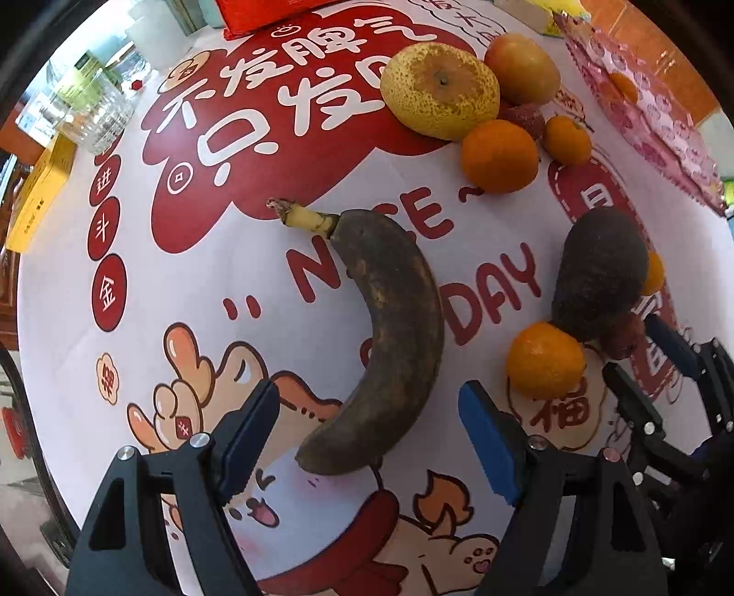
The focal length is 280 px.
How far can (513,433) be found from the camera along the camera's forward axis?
76 mm

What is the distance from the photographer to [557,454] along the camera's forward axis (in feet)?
0.204

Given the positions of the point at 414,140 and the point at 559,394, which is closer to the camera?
the point at 559,394

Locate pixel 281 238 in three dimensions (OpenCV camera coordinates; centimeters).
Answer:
(-4.7, -4.1, 15.2)

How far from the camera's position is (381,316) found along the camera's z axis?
0.393 feet

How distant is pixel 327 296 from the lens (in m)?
0.147

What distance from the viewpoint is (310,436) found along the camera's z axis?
4.89 inches

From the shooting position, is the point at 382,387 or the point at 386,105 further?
the point at 386,105

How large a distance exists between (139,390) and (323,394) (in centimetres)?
13.7

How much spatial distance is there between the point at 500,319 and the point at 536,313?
2.6 centimetres

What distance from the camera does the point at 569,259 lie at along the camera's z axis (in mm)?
118

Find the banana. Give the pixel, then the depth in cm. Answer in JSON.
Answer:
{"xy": [390, 339], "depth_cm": 11.7}

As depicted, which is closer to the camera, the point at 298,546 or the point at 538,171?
the point at 298,546

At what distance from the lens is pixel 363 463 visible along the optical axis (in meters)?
0.116

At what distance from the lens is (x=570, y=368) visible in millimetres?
104

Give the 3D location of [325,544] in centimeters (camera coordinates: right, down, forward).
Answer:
(-2.5, 14.5, 13.0)

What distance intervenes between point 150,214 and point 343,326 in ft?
0.567

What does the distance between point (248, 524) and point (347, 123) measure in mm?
274
